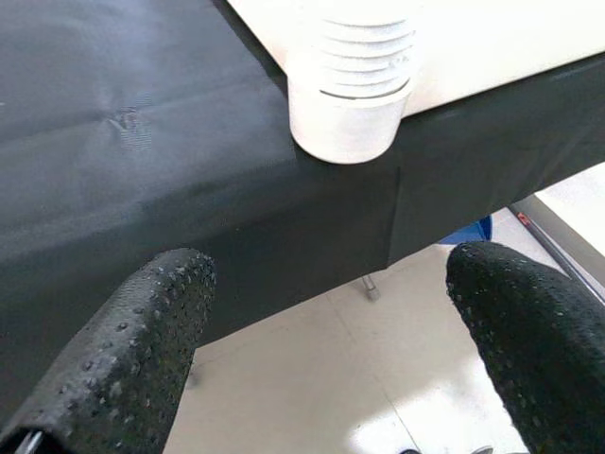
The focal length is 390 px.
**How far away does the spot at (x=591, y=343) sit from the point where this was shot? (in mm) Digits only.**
59

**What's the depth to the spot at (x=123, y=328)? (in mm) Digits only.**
63

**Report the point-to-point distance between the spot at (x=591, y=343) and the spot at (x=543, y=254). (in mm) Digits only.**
1124

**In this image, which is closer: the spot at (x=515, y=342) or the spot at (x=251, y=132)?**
spot at (x=515, y=342)

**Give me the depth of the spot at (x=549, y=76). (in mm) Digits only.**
244

